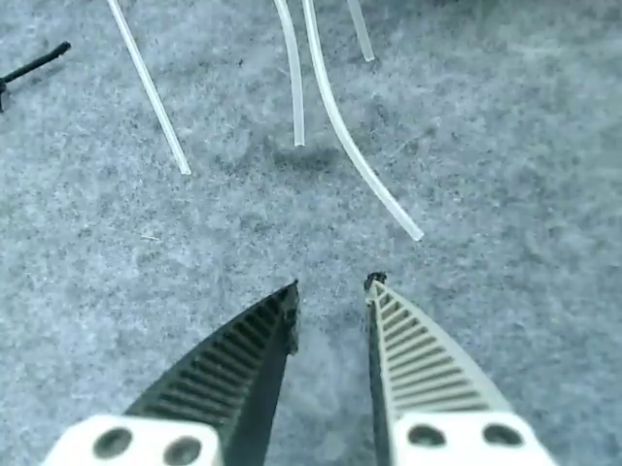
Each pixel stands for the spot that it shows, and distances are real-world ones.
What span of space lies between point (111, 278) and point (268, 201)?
0.205ft

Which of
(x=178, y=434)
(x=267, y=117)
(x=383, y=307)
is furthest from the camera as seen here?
(x=267, y=117)

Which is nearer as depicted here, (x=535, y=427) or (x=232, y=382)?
(x=232, y=382)

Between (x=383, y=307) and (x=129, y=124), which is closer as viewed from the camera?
(x=383, y=307)

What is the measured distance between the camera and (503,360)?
0.122 m

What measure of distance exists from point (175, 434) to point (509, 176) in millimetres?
105

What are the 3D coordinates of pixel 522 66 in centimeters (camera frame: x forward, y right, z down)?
(12.3, 5.9, -4.6)

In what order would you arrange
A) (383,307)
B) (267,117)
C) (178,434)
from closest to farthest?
(178,434) → (383,307) → (267,117)

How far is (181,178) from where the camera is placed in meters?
0.147

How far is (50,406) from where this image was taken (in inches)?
6.19

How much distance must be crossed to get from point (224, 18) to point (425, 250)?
0.098 metres

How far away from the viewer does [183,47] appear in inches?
5.81

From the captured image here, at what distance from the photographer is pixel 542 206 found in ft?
0.397

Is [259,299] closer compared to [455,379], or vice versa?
[455,379]

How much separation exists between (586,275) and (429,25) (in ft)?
0.271

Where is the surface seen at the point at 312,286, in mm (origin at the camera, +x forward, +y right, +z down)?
(136, 1, 17)

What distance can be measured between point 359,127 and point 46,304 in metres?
0.127

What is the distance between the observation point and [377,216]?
0.132 m

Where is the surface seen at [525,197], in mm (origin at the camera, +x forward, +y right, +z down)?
(122, 59, -10)

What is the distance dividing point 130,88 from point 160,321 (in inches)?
3.17

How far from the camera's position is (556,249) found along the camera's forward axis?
0.120 meters

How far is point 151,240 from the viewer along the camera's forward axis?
5.87 inches

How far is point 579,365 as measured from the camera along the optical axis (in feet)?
0.385
